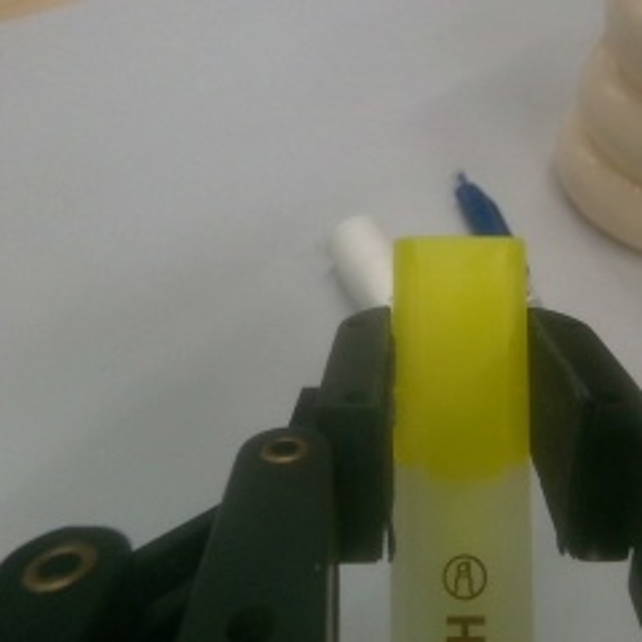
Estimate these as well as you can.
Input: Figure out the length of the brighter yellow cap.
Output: Around 34 millimetres.
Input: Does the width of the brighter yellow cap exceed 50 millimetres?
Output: No.
